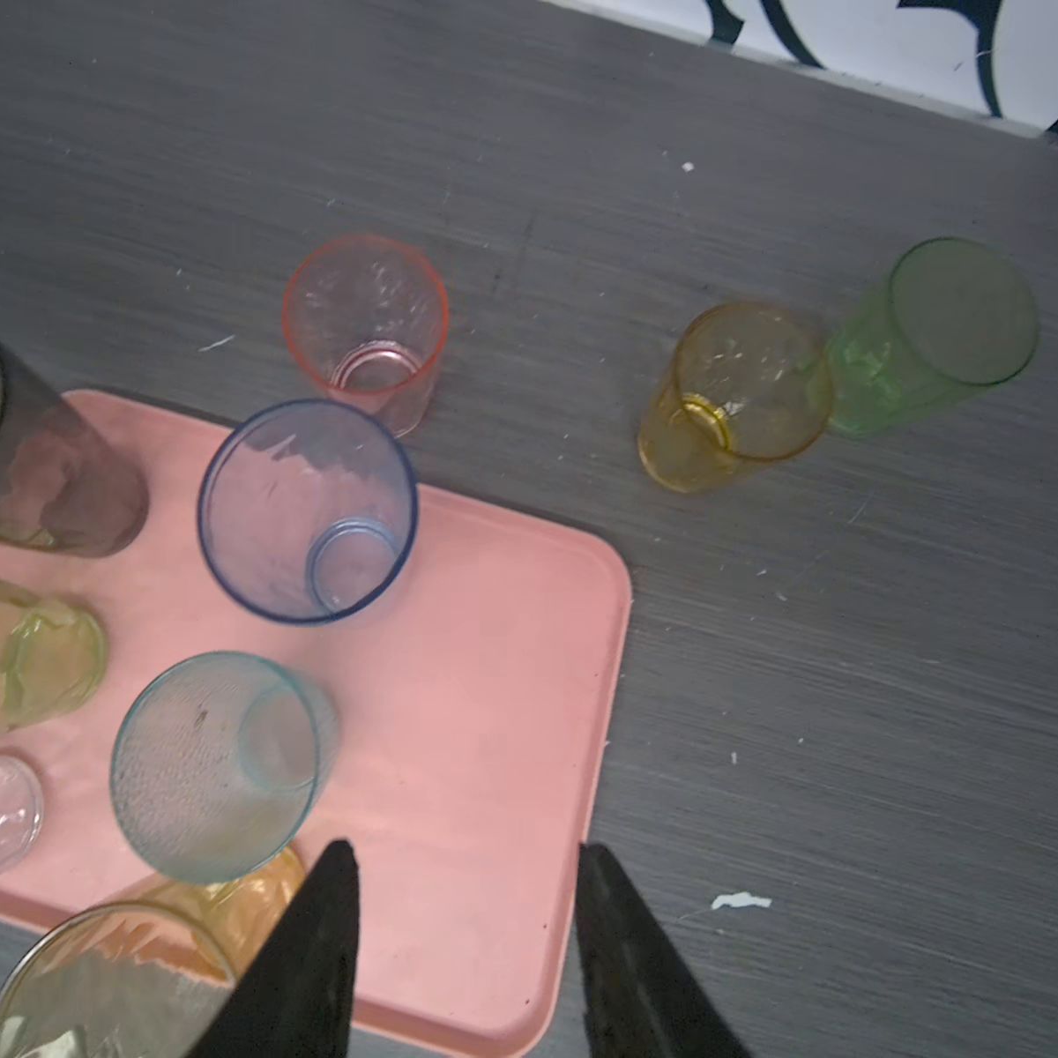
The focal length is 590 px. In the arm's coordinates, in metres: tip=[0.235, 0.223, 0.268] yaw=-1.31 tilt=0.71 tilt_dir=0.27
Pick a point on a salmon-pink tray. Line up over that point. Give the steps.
Salmon-pink tray: pixel (468, 674)
Where the gripper would land: (472, 739)
Error right in the image ≈ -0.002 m
Error up in the image ≈ 0.035 m
Image right, in the arm's axes = (cos(yaw), sin(yaw)) = (cos(-1.31), sin(-1.31)) = (0.258, -0.966)
Image up, in the arm's axes = (-sin(yaw), cos(yaw)) = (0.966, 0.258)
Move = error right · image right + error up · image up = -0.002 · (0.258, -0.966) + 0.035 · (0.966, 0.258) = (0.033, 0.011) m
Goal = tip + move = (0.235, 0.223) + (0.033, 0.011) = (0.268, 0.234) m
Length of the move = √(0.033² + 0.011²) = 0.035 m
Already lined up (within 0.02 m)? 0.035 ≥ 0.02, so no
